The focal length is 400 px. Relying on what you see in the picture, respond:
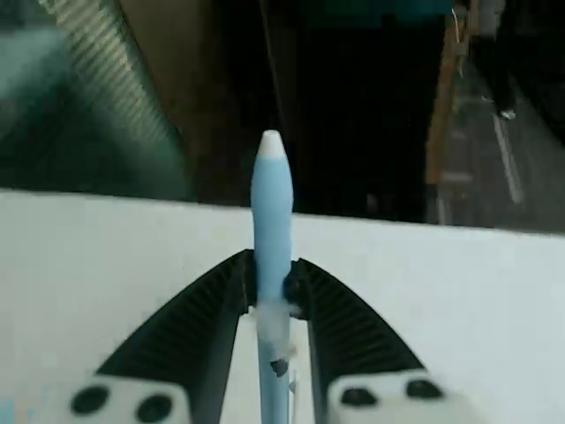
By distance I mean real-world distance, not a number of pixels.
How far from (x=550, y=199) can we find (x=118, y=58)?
1459 millimetres

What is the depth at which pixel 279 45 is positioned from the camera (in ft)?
3.419

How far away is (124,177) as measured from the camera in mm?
1055

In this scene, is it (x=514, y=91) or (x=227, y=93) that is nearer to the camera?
(x=227, y=93)

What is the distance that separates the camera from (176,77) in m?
1.171

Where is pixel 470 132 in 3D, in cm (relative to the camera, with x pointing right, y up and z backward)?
(78.4, 34.3, -173.7)

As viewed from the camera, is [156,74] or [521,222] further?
[521,222]

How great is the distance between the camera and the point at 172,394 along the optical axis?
0.073 meters

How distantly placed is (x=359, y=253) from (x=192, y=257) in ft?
0.675

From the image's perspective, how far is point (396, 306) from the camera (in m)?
0.412

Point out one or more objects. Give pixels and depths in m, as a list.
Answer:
- light-blue pen [272,202]: 0.125 m

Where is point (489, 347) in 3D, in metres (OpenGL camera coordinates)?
(0.185, -0.126, -0.371)

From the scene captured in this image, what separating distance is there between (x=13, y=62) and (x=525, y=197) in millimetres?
1559

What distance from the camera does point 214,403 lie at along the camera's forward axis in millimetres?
92

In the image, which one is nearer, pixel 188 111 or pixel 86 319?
pixel 86 319

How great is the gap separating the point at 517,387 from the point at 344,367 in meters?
0.339

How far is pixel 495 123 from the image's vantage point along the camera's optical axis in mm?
1752

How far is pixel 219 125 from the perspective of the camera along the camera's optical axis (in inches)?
57.53
